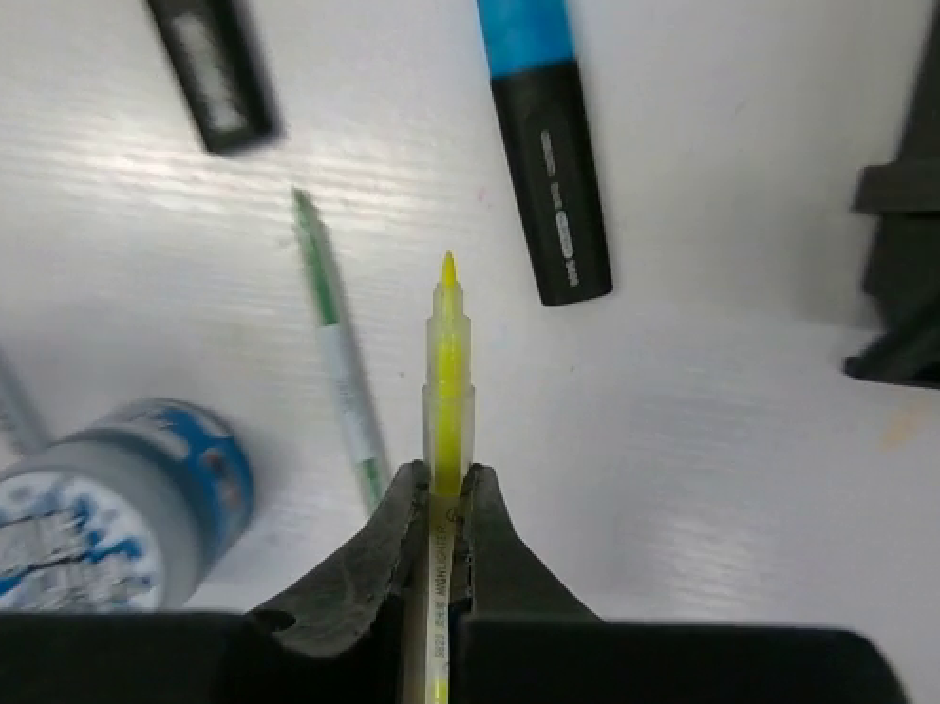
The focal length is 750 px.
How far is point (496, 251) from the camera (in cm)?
24.9
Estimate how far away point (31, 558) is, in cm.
20.5
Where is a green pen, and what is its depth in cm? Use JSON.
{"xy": [340, 357], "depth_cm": 25.9}
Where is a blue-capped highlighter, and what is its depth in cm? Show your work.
Location: (523, 6)
Endpoints: (503, 134), (586, 120)
Apparent size = √((586 − 503)² + (134 − 120)²) = 84 px
Physical size ≈ 2.5 cm
Distance from the camera = focal length × physical size / apparent size = 750 × 2.5 / 84 = 22.3 cm
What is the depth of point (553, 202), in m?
0.232
